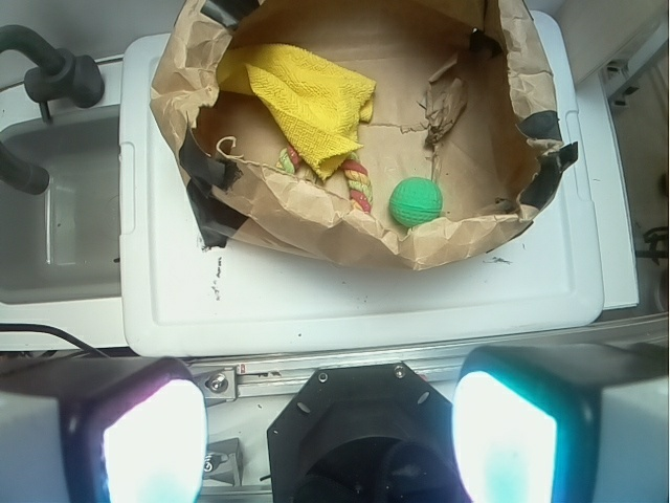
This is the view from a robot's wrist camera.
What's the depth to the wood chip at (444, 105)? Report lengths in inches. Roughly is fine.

~11in.

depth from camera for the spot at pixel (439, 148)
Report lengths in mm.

~292mm.

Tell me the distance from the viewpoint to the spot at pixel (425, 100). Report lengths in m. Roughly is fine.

~0.29m.

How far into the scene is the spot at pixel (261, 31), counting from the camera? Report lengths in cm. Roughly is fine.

~27cm.

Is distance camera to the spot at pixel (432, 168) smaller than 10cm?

Nope.

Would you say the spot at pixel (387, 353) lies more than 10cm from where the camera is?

Yep.

